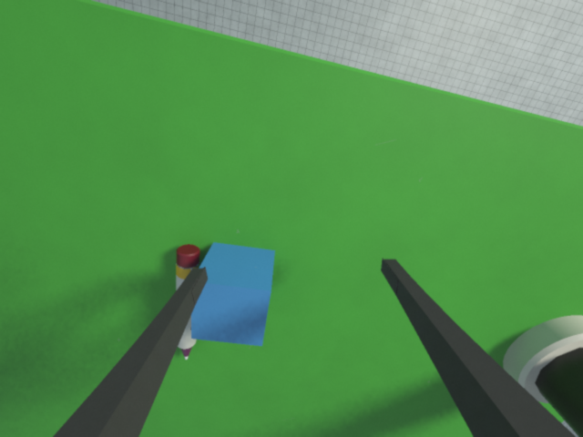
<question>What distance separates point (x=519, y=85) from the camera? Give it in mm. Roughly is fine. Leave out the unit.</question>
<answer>924</answer>
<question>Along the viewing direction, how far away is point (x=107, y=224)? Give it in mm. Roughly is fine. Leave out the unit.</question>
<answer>173</answer>
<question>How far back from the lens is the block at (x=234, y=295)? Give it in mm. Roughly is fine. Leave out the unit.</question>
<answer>143</answer>
